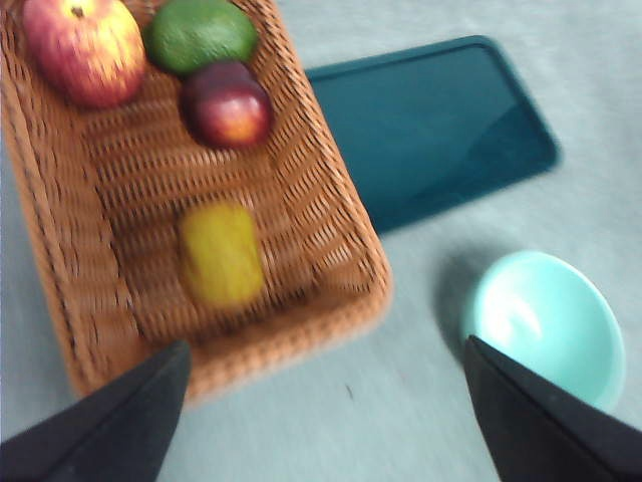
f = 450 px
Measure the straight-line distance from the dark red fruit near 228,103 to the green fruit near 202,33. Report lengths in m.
0.061
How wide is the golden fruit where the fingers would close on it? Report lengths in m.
0.050
